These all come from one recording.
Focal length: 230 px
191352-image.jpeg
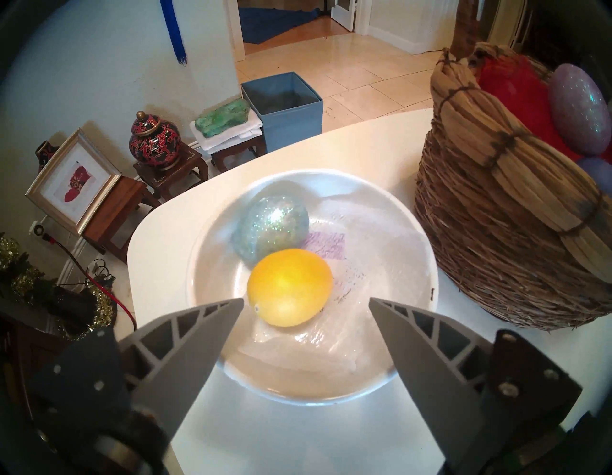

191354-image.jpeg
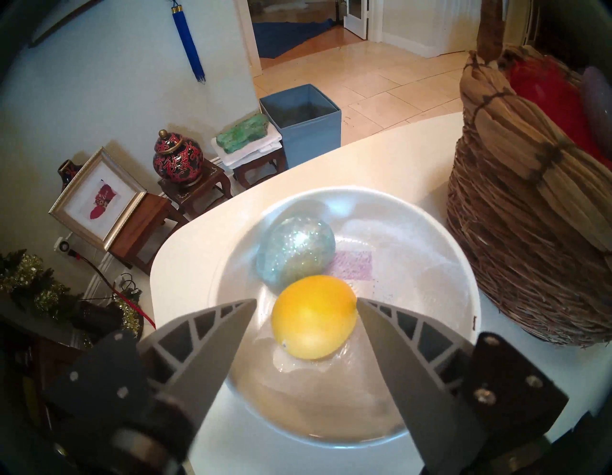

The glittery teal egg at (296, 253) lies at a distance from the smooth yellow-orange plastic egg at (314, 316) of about 3.8 cm.
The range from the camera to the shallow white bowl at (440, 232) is 12.5 cm.
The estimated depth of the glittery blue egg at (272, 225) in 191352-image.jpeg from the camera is 14.1 cm.
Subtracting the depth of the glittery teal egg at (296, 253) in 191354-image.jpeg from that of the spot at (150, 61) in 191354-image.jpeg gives 63.9 cm.
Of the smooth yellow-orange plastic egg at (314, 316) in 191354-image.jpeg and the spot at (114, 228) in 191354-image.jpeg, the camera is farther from the spot at (114, 228) in 191354-image.jpeg.
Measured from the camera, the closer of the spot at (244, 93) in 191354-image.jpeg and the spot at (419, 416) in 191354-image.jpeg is the spot at (419, 416) in 191354-image.jpeg.
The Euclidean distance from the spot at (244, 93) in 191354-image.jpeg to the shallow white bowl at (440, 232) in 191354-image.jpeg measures 127.9 cm.
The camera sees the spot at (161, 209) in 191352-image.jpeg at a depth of 21.0 cm.
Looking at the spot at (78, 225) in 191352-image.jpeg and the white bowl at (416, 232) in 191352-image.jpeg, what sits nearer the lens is the white bowl at (416, 232) in 191352-image.jpeg.
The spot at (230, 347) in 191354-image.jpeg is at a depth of 9.2 cm.
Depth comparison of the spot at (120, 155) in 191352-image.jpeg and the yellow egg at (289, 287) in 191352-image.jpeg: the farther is the spot at (120, 155) in 191352-image.jpeg.
